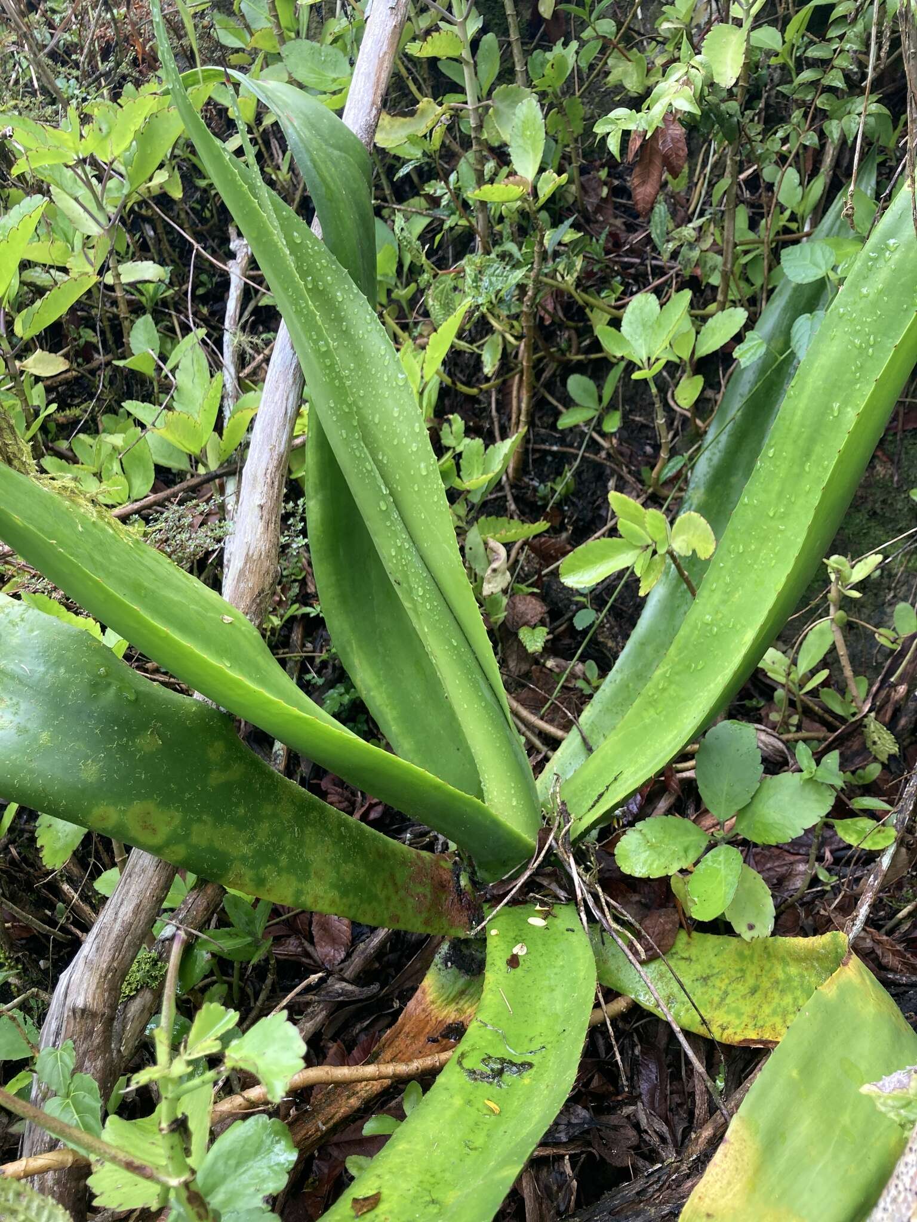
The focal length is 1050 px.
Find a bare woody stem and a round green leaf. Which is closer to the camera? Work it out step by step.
Bare woody stem: pixel (731, 188), depth ≈ 122.5 cm
Round green leaf: pixel (784, 808), depth ≈ 88.7 cm
Compare the depths: 88.7 < 122.5
Answer: round green leaf
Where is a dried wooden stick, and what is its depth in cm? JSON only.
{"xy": [330, 1080], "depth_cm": 80.2}
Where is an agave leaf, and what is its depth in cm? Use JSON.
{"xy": [332, 499], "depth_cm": 100.5}
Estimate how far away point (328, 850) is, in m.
0.86
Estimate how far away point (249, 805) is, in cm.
80.7
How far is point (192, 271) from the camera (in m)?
1.58
